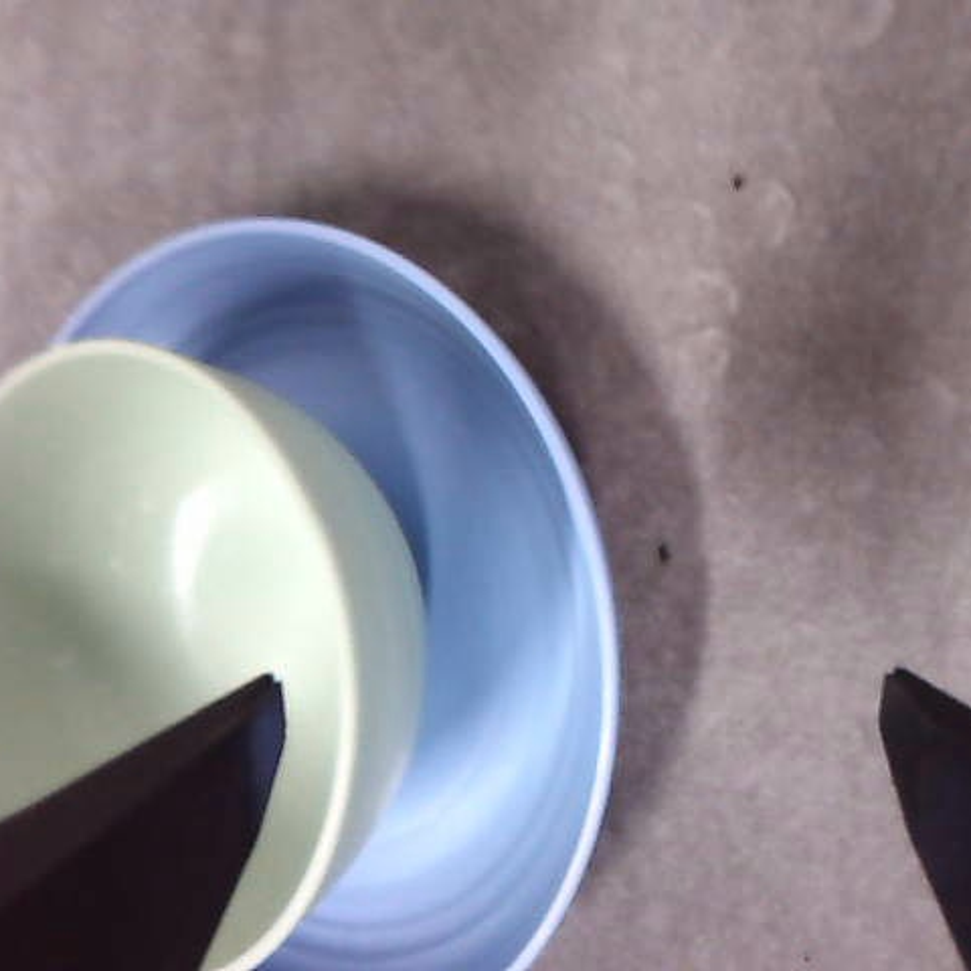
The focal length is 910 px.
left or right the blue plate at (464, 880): left
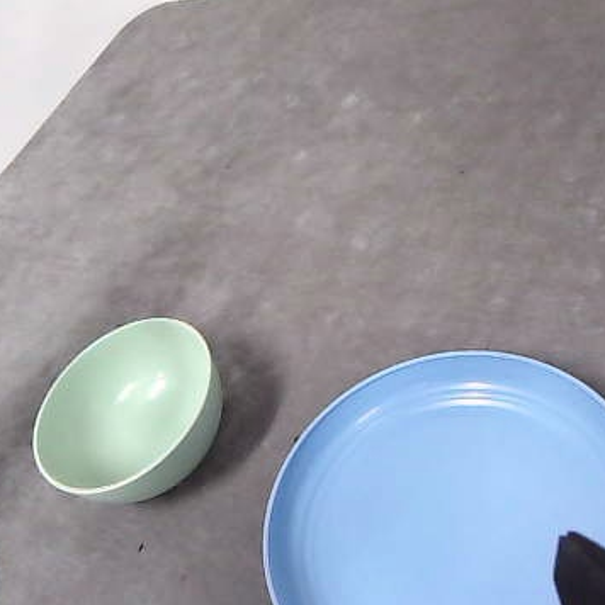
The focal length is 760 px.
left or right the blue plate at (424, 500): right
